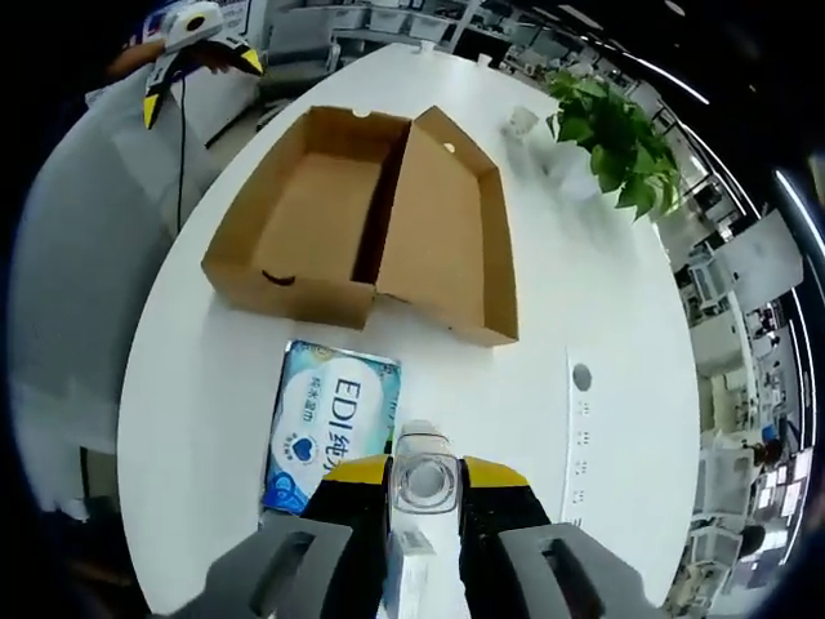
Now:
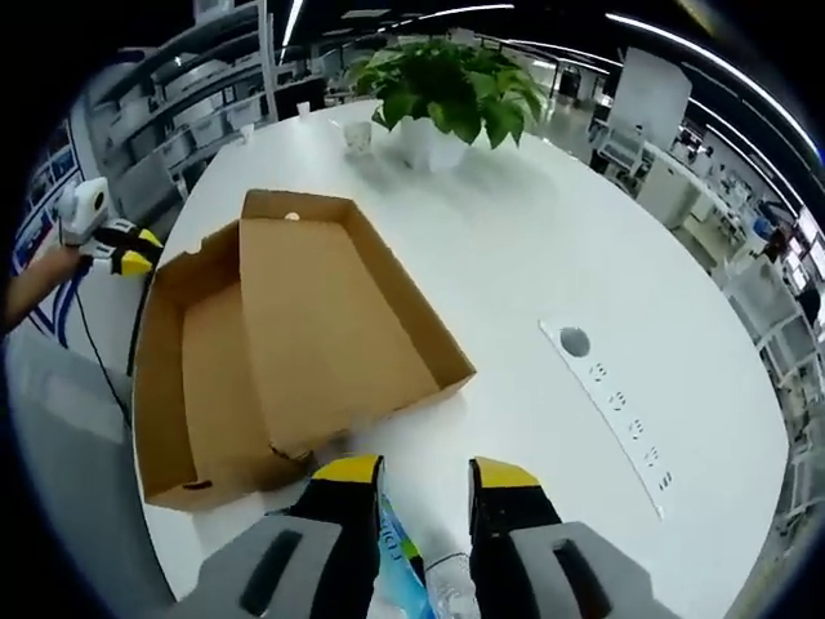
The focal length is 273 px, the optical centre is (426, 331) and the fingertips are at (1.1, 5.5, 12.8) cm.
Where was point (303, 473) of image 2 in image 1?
[351, 325]
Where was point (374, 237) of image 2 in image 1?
[502, 210]
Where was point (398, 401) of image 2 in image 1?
[463, 318]
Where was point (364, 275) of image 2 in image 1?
[477, 227]
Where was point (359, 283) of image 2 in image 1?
[472, 230]
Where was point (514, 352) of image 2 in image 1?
[541, 352]
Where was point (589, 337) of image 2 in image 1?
[592, 381]
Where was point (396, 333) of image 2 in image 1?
[477, 279]
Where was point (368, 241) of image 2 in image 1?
[494, 209]
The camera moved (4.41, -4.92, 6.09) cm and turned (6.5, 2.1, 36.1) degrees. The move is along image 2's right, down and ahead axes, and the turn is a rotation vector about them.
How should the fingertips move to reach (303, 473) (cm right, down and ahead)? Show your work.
Same point in image 1: (351, 325)
Lens distortion: too large to triangulate
Depth: about 19.3 cm
Right of the camera: about -10.5 cm
Down from the camera: about 12.2 cm
From the fingertips = (right, down, depth) - fingertips = (-10.5, 12.2, 19.3) - (1.1, 5.5, 12.8) = (-11.6, 6.7, 6.5) cm
Between the fingers? no
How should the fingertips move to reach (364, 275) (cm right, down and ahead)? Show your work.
Same point in image 1: (477, 227)
Lens distortion: small
With the camera's turn undone = (477, 227) rotated by (-6.5, -2.1, -36.1) degrees = (407, 253)
Disparity in x = 407 - 364 = 43 px
Pixels from centre = 407 - 426 = -19 px
Depth = (focal length * move right - pixels from centre * move ahead) / disparity = (273 * 4.41 - (-19) * 6.09) / 43 = (1203.93 - (-115.71)) / 43 = 1319.64 / 43 = 30.7 cm
Right of the camera: about -7.3 cm
Down from the camera: about -6.5 cm
From the fingertips = (right, down, depth) - fingertips = (-7.3, -6.5, 30.7) - (1.1, 5.5, 12.8) = (-8.4, -12.0, 17.9) cm
Between the fingers? no
